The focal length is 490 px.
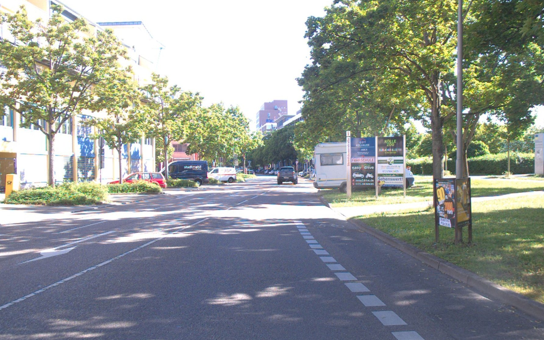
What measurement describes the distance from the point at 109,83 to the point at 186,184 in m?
22.3

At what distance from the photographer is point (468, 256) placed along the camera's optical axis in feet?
26.3

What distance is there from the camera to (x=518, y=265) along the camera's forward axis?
7514 mm

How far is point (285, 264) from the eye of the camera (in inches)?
326

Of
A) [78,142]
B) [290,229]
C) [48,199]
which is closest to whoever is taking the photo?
[290,229]

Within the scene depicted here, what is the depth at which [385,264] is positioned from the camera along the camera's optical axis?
8204 mm

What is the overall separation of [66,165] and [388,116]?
26853 mm

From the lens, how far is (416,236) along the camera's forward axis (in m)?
10.4

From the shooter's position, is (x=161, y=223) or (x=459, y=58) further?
(x=161, y=223)

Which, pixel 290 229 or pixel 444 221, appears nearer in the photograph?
pixel 444 221

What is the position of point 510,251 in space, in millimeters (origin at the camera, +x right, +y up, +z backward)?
(4147, -1345, -8460)

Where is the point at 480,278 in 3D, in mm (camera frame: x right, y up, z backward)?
(2846, -1409, -6645)

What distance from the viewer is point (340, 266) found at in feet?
26.4

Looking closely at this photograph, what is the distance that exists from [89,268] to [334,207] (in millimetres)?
13673

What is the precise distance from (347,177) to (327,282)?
17.3 meters

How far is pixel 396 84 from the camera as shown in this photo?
16.1m

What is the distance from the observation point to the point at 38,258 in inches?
359

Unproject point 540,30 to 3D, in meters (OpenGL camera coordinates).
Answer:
(4.10, 2.04, -7.45)

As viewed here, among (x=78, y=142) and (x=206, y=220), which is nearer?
(x=206, y=220)

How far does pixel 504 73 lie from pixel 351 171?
9.66 meters

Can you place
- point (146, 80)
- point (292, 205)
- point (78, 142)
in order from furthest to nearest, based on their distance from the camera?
1. point (146, 80)
2. point (78, 142)
3. point (292, 205)

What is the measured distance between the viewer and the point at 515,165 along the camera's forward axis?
44.7m

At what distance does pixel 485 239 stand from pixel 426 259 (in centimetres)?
226
